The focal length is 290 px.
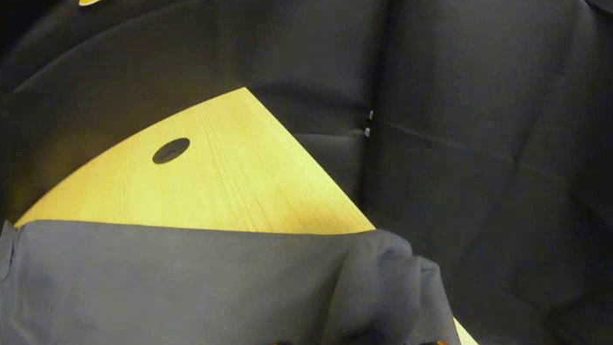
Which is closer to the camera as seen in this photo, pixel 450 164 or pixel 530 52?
pixel 530 52

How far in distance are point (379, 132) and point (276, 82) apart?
207mm

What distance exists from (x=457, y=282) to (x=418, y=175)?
326 mm

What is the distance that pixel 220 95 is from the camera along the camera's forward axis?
468 mm

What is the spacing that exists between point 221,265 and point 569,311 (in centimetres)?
75.3

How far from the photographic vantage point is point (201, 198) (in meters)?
0.25

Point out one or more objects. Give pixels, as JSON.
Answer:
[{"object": "cuff", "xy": [392, 303]}]

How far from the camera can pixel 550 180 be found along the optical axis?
342 mm

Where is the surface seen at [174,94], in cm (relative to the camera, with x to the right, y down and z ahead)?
(-22.1, -15.9, 41.6)

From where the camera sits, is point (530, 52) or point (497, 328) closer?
point (530, 52)

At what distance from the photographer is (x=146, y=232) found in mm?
218

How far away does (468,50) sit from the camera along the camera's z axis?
0.32 metres

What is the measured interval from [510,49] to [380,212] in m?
0.42

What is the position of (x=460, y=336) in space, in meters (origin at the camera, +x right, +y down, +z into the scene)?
(0.084, 0.100, 0.110)

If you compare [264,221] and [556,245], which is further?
[556,245]

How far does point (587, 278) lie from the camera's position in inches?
13.01

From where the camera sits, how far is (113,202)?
0.29 metres

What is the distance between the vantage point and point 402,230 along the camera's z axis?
0.53 meters
